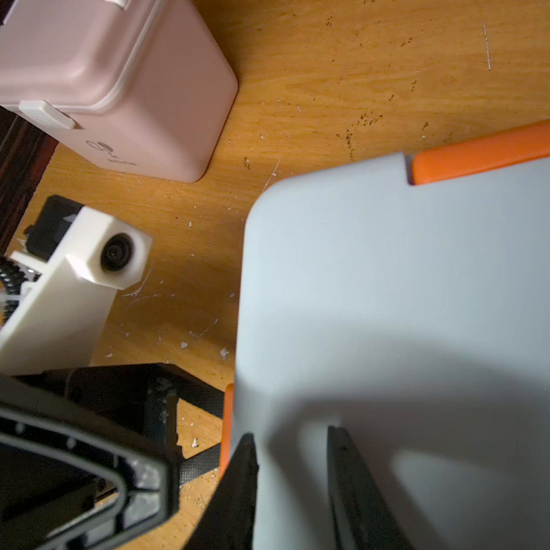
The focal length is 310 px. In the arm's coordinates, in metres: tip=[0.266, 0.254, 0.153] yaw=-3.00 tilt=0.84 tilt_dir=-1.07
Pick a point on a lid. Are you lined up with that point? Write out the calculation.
Lid: at (59, 56)
Going straight down, the gripper lands at: (291, 446)
Offset right in the picture ≈ -0.197 m
Offset up in the picture ≈ 0.240 m
Picture right, in the arm's axes = (cos(yaw), sin(yaw)) = (cos(-3.00), sin(-3.00)) = (-0.990, -0.141)
Picture up, in the arm's axes = (-sin(yaw), cos(yaw)) = (0.141, -0.990)
Move = offset right × picture right + offset up × picture up = -0.197 × (-0.990, -0.141) + 0.240 × (0.141, -0.990) = (0.229, -0.210) m
Target = tip + move = (0.266, 0.254) + (0.229, -0.210) = (0.495, 0.044) m
Length of the move = √(0.229² + (-0.210)²) = 0.311 m
Lined up (within 0.02 m)? 0.311 ≥ 0.02, so no
